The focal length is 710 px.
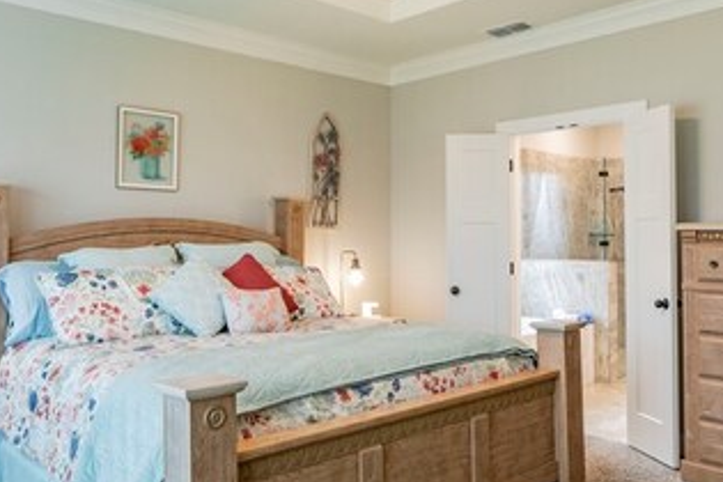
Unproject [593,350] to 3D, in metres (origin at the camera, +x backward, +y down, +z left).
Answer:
(-6.00, 0.91, -1.95)

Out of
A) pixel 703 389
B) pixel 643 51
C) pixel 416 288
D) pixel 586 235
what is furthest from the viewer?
pixel 586 235

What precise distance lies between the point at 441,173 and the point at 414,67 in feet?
2.83

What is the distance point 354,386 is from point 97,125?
2.44 metres

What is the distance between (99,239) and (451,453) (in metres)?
2.34

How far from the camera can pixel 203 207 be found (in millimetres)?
4558

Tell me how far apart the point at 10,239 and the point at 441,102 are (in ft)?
10.2

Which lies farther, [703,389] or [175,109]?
[175,109]

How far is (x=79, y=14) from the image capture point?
3983 millimetres

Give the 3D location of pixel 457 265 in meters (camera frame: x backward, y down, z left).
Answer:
(-4.95, 0.16, -0.67)

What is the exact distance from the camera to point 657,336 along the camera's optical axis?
389 centimetres

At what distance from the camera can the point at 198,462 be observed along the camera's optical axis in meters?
1.91

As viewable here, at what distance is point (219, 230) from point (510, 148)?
6.68ft

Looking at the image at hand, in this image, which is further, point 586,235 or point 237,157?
point 586,235

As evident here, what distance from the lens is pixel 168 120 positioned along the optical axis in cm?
438

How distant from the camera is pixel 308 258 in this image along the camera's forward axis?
5141 millimetres

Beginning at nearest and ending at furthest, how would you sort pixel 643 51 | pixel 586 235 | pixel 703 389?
pixel 703 389 < pixel 643 51 < pixel 586 235

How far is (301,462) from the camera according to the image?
225 centimetres

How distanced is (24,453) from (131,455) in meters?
1.13

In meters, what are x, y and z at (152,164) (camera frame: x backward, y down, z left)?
(-4.31, -0.47, 1.26)

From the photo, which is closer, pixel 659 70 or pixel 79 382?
pixel 79 382

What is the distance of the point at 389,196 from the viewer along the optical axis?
224 inches

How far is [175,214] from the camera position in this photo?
4424 millimetres
